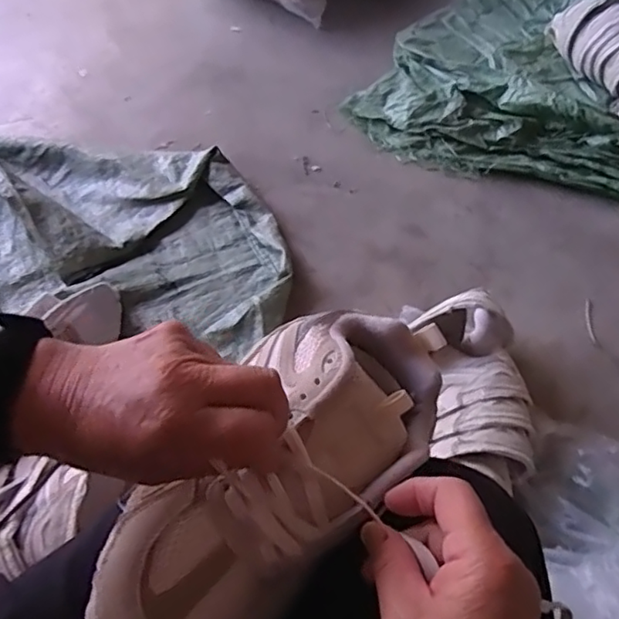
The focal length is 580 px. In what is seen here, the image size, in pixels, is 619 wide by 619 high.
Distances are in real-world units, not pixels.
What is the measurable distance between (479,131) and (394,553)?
0.91 meters

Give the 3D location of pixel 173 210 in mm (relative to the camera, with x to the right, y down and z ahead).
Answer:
(-227, -168, 972)

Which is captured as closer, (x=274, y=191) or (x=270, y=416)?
(x=270, y=416)

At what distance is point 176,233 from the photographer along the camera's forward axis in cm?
95.9

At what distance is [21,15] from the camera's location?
1245mm

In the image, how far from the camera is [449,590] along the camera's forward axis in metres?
0.25

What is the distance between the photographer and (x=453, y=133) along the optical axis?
3.410ft

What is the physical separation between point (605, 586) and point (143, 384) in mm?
482

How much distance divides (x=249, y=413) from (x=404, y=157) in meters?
0.85

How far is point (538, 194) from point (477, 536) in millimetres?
853

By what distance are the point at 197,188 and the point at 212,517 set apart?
2.437ft

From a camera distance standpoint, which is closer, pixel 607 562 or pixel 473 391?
pixel 607 562

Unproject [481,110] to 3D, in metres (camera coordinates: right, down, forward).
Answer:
(0.327, -0.378, 1.053)

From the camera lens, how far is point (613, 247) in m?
0.94

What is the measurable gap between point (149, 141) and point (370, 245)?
45.3 centimetres

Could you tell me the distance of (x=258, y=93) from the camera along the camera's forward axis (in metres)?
1.13

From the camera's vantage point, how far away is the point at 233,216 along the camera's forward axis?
97.9 centimetres

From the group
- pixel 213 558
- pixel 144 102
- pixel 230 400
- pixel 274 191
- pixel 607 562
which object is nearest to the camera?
pixel 230 400

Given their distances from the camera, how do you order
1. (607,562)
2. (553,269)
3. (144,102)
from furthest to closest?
(144,102)
(553,269)
(607,562)

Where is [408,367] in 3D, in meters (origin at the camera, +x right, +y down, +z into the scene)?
(0.065, 0.037, 0.377)

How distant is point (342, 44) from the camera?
1.19m

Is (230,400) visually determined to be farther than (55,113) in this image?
No

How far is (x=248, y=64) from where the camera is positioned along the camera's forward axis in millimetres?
1168
